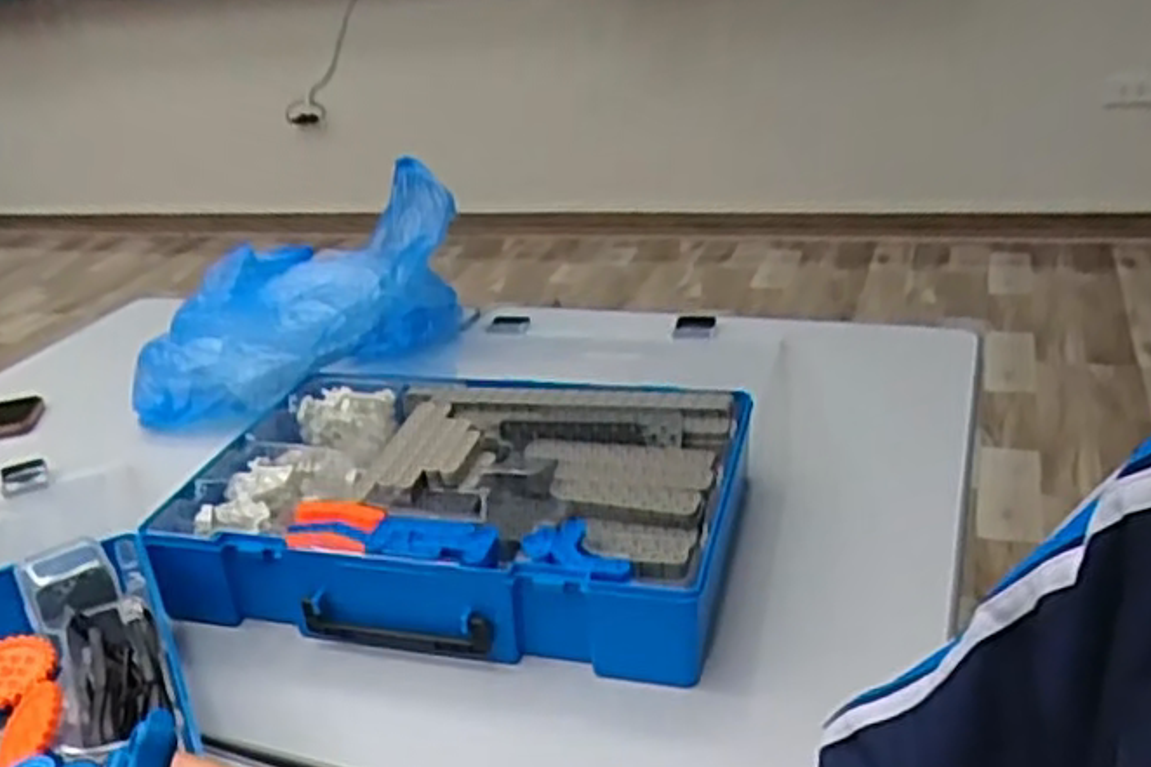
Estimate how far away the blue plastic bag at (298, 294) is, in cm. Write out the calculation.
Edge pixels: (133, 391), (456, 211)
Physical span: about 37.6 cm
Span in the image = sqrt((456 - 133)^2 + (391 - 211)^2) = 370 px
Focal length: about 1050 px
Depth = focal length * physical span / span in the image = 1050 * 37.6 / 370 = 106.7 cm
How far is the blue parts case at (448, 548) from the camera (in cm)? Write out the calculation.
Edge pixels: (140, 525), (726, 577)
Physical span: about 41.1 cm
Span in the image = sqrt((726 - 140)^2 + (577 - 525)^2) = 588 px
Depth = focal length * physical span / span in the image = 1050 * 41.1 / 588 = 73.4 cm
